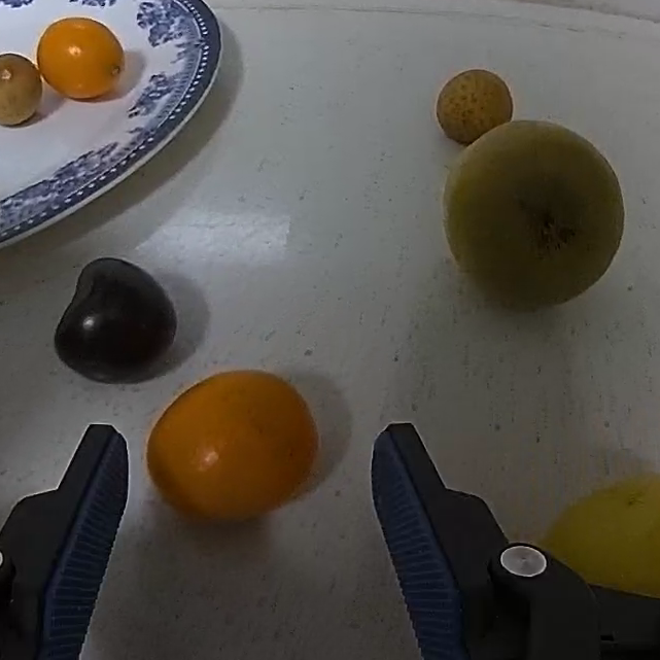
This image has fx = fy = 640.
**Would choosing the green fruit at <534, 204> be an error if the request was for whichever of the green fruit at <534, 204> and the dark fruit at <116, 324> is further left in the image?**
yes

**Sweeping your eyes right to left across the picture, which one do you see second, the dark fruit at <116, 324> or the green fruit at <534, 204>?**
the dark fruit

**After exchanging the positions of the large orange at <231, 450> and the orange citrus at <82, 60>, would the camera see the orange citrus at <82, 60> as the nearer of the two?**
yes

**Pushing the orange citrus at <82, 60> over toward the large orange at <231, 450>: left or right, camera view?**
right

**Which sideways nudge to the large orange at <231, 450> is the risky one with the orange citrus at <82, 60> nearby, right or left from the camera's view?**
left

